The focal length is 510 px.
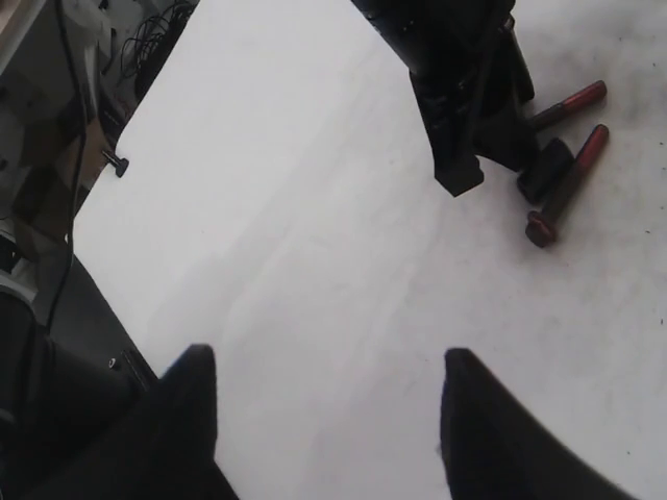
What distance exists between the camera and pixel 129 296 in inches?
19.93

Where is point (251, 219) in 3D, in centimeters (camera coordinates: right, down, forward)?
(-8.7, -0.5, 46.2)

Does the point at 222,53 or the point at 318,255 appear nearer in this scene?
the point at 318,255

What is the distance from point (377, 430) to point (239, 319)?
15.8cm

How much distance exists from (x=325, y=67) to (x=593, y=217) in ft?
0.986

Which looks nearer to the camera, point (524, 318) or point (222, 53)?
point (524, 318)

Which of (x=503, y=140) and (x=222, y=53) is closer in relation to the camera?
(x=503, y=140)

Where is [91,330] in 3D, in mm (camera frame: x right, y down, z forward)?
(-256, 105, 515)

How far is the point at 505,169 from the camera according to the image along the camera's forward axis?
0.343m

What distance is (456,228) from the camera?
0.341 metres

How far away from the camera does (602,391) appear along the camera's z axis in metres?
0.254

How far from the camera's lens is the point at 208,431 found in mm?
112

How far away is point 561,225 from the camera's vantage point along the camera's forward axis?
0.997ft

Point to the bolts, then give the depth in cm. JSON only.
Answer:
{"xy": [568, 182], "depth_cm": 30.0}

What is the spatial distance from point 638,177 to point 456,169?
0.112 m

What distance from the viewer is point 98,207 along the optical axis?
0.616 m

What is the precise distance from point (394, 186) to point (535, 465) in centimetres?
31.5

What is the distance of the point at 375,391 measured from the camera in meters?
0.321
